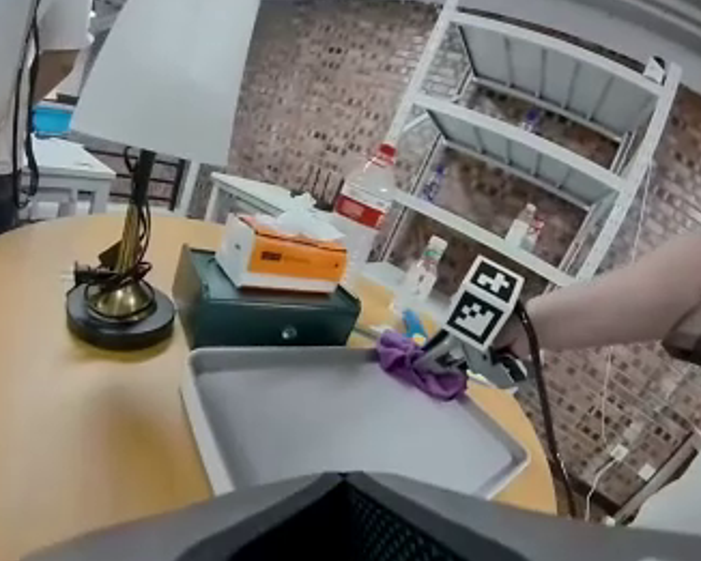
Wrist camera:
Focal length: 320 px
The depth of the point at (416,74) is 4.2 ft.
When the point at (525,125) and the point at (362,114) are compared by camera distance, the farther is the point at (362,114).
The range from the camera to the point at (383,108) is 6.8 ft.
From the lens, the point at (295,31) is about 7.7 ft away.
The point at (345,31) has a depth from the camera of 7.1 ft.
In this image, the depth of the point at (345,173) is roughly 7.3 ft.
